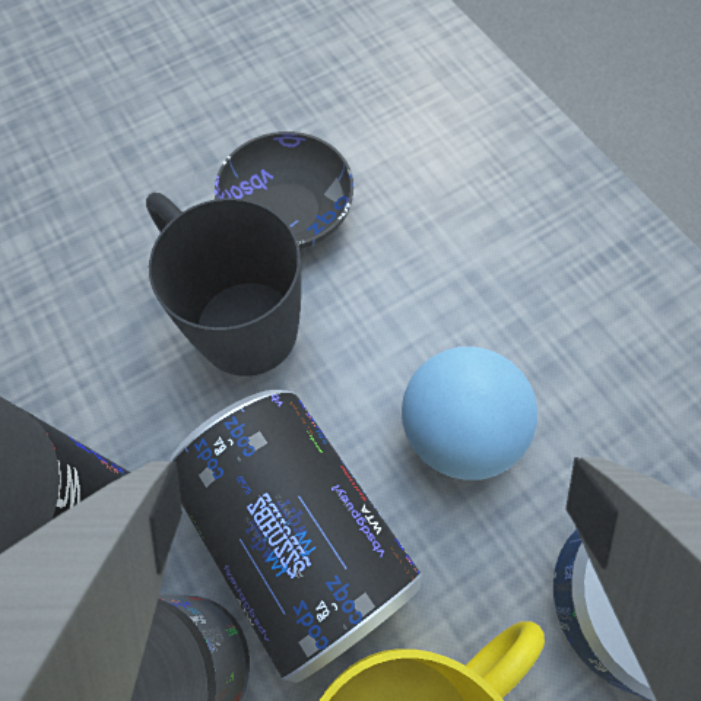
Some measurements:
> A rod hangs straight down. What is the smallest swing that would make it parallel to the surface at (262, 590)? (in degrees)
Around 51 degrees.
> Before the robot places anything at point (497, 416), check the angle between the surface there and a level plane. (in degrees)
Around 23 degrees.
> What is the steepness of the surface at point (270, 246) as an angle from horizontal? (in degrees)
Around 86 degrees.
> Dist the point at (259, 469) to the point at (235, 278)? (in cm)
Around 14.5 centimetres.
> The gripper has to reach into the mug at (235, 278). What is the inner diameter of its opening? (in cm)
Around 7.0 centimetres.
